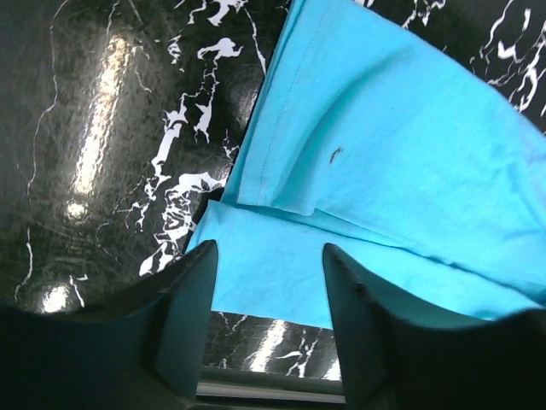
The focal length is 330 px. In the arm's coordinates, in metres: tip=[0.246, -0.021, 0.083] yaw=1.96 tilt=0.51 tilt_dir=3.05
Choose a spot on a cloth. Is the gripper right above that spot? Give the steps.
Cloth: at (381, 153)
Where the gripper would land: (245, 196)
Gap right in the picture ≈ 0.094 m
Gap up in the picture ≈ 0.022 m
Picture right, in the arm's axes = (cos(yaw), sin(yaw)) = (cos(1.96), sin(1.96)) = (-0.379, 0.925)
Picture up, in the arm's axes = (-sin(yaw), cos(yaw)) = (-0.925, -0.379)
Move = gap right · picture right + gap up · picture up = 0.094 · (-0.379, 0.925) + 0.022 · (-0.925, -0.379) = (-0.056, 0.079) m
New position = tip + move = (0.246, -0.021) + (-0.056, 0.079) = (0.190, 0.058) m
Length of the move = √((-0.056)² + 0.079²) = 0.097 m
Lined up (within 0.02 m)? 0.097 ≥ 0.02, so no
